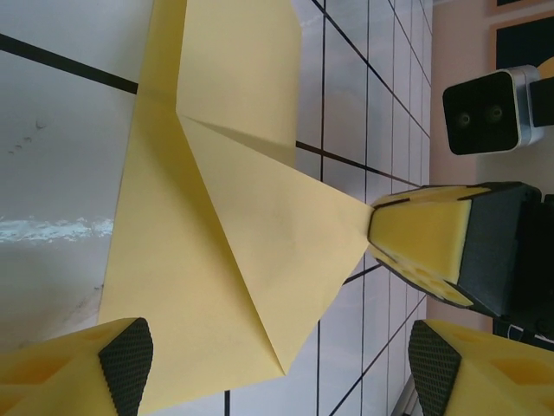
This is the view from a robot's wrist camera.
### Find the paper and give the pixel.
[217, 261]

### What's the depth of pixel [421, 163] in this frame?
From the lens, pixel [421, 163] is about 58.0 cm away.

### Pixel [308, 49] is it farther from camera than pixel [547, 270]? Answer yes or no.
Yes

